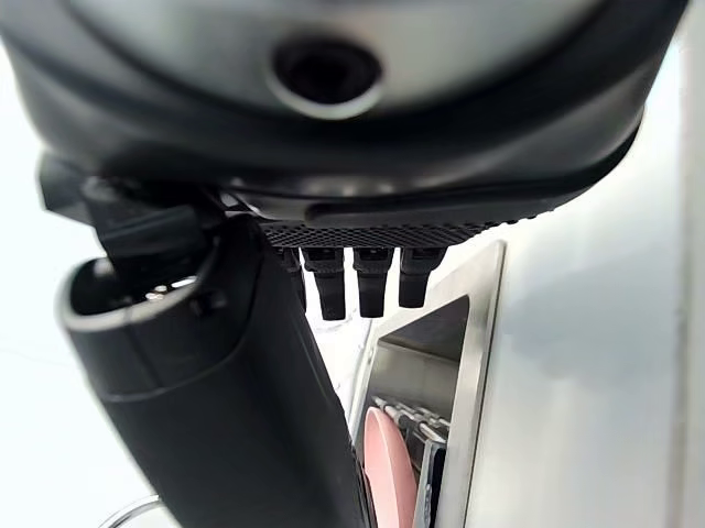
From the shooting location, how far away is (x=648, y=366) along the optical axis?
6.5 cm

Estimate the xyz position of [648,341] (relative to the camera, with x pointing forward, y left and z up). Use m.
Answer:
(0.066, -0.059, -0.013)

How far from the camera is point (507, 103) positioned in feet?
0.153

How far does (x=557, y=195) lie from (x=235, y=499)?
0.082 m

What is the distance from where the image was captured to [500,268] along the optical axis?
0.140 metres

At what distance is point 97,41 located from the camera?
4.0 cm

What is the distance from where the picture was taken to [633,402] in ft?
0.217

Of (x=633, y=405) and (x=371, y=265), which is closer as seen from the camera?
(x=633, y=405)

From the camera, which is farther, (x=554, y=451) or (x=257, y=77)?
(x=554, y=451)

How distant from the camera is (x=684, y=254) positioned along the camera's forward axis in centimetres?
6.2

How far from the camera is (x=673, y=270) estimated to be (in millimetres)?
64

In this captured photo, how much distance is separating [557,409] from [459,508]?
0.197 feet

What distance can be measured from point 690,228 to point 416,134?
0.188 feet

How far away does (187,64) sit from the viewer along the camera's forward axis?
0.138ft

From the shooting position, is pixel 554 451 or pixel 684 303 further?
pixel 554 451

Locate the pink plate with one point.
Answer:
(383, 466)

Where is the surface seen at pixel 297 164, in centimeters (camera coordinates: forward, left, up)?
(5.2, 0.8, 1.8)

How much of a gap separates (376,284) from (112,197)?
11.0 cm
